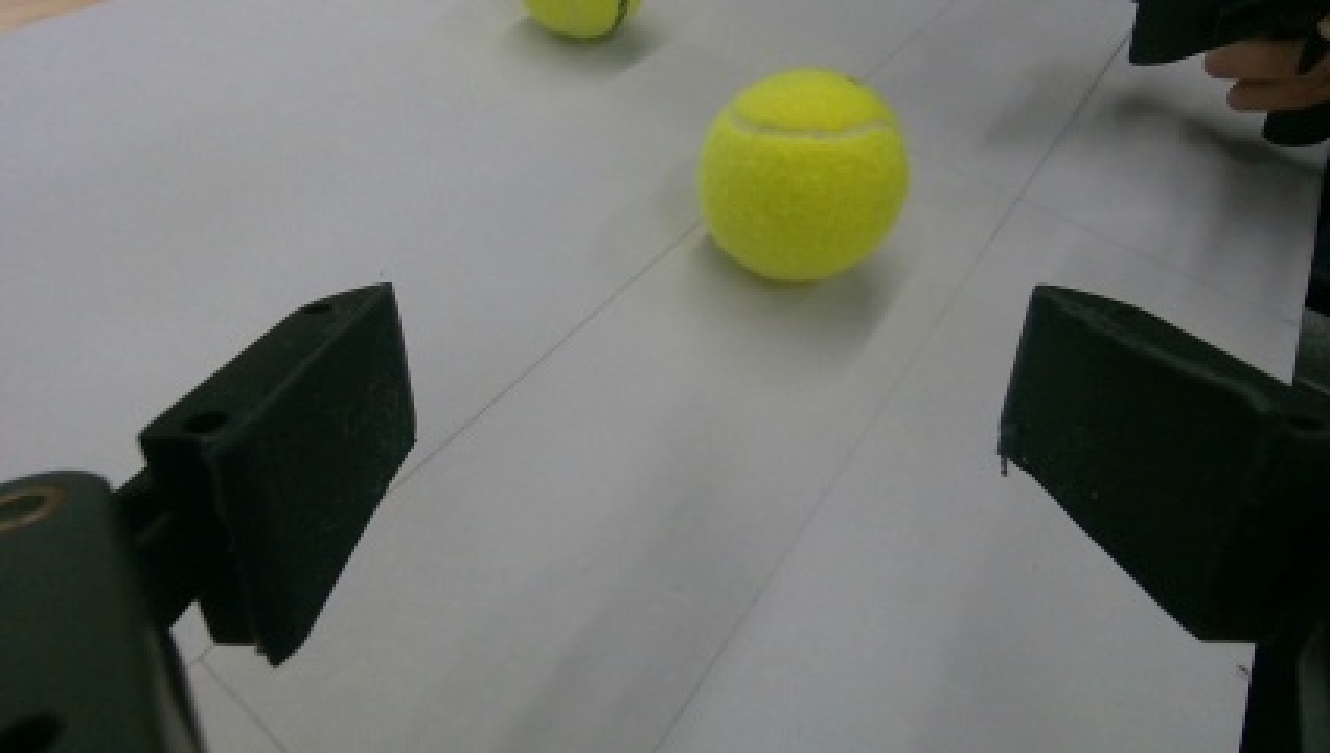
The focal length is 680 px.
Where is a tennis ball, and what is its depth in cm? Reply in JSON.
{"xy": [804, 164], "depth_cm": 19.3}
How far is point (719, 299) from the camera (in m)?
0.233
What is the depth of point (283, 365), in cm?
7.1
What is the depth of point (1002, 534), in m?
0.186
